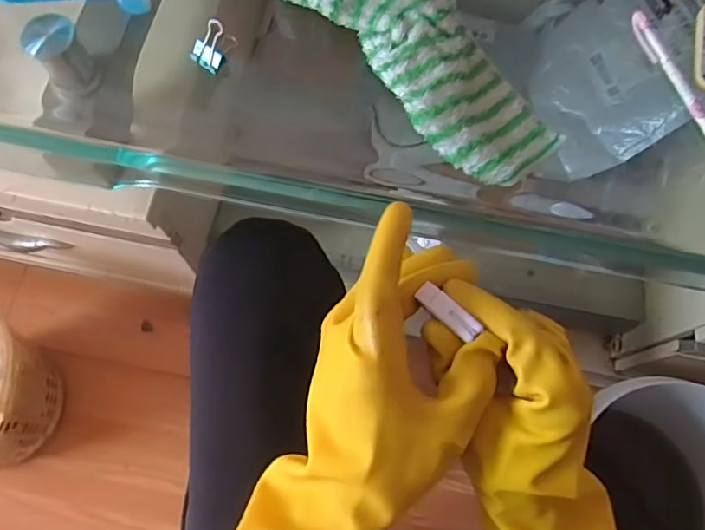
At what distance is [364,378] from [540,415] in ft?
0.291

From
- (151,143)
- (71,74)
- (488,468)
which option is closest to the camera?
(488,468)

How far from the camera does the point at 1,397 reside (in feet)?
2.016

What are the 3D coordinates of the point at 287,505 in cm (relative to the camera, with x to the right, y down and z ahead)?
(-3.5, 12.8, 30.0)

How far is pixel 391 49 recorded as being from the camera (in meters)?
0.410

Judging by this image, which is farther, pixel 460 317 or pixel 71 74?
pixel 71 74

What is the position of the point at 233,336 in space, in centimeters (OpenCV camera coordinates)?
(-10.4, 6.2, 48.7)

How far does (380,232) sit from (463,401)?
0.308 ft

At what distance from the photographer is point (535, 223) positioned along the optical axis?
28.63 inches

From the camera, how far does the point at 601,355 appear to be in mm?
770

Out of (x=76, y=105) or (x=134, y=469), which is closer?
(x=76, y=105)

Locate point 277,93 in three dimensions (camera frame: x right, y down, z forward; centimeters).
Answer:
(-10.0, -22.9, 73.1)

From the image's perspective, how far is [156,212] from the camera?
0.558m

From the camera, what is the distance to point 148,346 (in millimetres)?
847

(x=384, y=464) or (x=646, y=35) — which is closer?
(x=384, y=464)

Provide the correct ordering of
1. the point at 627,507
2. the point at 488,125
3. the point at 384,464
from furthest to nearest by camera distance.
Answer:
the point at 627,507, the point at 488,125, the point at 384,464

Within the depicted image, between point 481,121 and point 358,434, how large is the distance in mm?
245

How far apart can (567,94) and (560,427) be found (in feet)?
1.849

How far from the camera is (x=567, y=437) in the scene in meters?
0.277

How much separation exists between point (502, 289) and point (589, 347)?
0.147 meters

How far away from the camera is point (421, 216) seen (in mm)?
712

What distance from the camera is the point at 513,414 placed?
28.8 cm

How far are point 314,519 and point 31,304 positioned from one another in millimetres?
754
